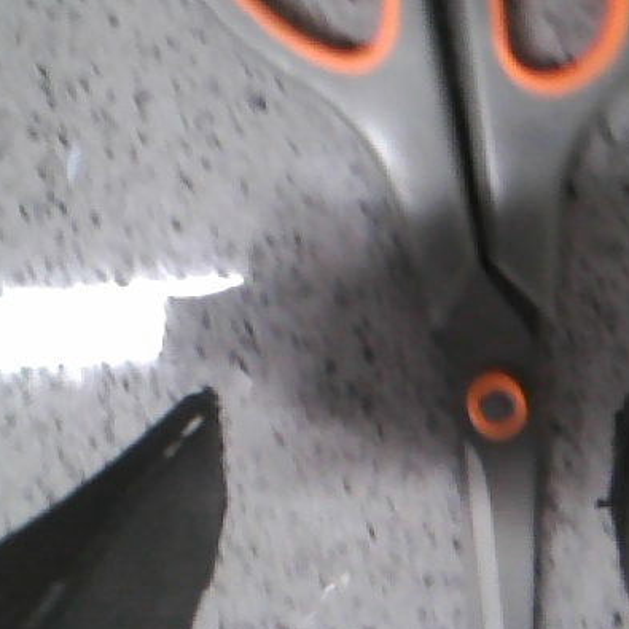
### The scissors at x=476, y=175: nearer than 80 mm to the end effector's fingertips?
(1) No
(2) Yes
(2)

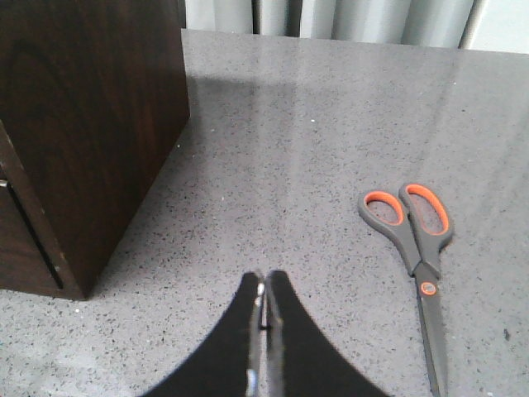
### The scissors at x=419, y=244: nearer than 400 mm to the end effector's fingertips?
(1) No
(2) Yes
(2)

